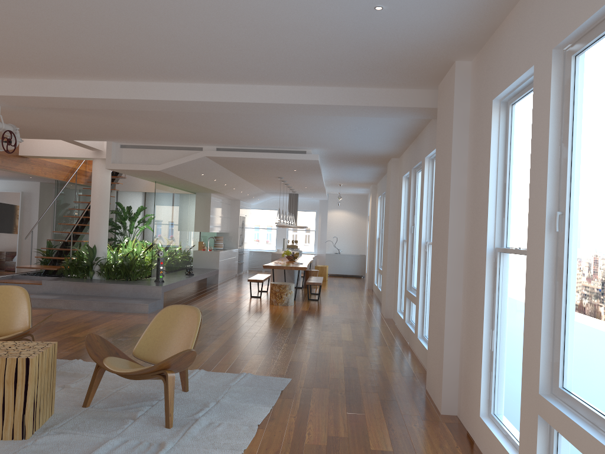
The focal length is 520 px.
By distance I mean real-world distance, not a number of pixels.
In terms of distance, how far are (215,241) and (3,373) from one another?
11657 millimetres

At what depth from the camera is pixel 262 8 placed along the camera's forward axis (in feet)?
11.0

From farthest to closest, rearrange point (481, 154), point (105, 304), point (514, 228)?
1. point (105, 304)
2. point (481, 154)
3. point (514, 228)

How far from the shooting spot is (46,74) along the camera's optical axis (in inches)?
198

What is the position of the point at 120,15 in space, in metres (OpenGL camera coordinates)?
(-1.24, 1.43, -3.55)

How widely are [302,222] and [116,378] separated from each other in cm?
1381

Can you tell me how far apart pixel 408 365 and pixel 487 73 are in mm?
3245

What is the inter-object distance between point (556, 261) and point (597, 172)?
51cm

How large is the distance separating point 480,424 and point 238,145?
5846 mm

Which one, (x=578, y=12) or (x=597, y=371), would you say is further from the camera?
(x=578, y=12)

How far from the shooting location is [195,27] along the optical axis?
3.70m

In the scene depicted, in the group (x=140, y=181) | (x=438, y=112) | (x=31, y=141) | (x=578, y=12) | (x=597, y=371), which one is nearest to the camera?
(x=597, y=371)

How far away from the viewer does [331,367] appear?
17.8 feet

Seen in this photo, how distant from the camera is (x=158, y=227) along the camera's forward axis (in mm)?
10551

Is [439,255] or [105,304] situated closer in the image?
[439,255]

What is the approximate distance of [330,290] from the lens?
12779 millimetres

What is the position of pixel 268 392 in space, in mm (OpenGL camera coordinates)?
(-291, -1412, -4481)

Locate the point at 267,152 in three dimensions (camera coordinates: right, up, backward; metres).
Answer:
(-0.55, 1.17, -8.25)

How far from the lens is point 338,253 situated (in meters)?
17.2

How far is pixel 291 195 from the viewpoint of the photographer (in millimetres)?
15524

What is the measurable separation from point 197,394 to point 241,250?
1189 cm

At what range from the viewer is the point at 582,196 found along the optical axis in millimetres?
2341

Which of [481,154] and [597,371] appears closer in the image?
[597,371]
